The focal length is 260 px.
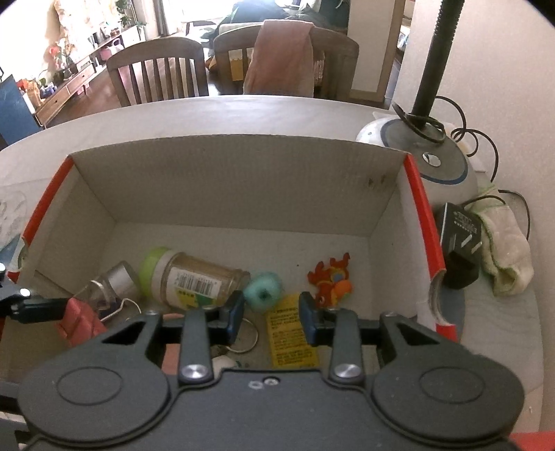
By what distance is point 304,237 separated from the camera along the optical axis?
0.794 ft

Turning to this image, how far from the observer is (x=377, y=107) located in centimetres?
173.3

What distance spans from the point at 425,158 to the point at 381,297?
7.42 inches

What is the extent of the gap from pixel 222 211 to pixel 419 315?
17.9 centimetres

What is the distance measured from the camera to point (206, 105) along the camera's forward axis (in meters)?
0.378

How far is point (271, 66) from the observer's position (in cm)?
68.2

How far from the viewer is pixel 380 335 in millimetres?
81

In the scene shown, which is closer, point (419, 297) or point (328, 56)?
point (419, 297)

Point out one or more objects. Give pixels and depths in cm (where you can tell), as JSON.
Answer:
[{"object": "yellow printed packet", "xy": [293, 333], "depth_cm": 16.7}, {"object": "binder clip", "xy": [78, 320], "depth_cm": 12.6}, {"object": "teal ball-shaped toy", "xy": [262, 295], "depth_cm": 14.5}, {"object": "jar", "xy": [194, 277], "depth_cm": 17.5}, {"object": "key ring", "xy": [248, 336]}]

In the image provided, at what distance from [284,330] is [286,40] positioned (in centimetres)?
79.3

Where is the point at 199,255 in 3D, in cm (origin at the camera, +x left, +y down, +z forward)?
(6.7, 1.5, 23.4)

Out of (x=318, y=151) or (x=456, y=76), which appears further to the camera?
(x=456, y=76)

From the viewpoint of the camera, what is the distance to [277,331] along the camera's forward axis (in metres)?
0.168

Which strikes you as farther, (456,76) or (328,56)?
(328,56)

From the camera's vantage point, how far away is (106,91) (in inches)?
88.83

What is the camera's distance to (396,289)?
6.23 inches

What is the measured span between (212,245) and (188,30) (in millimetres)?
3396

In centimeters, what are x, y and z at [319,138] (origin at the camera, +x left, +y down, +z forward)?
(-3.2, -6.7, 16.0)
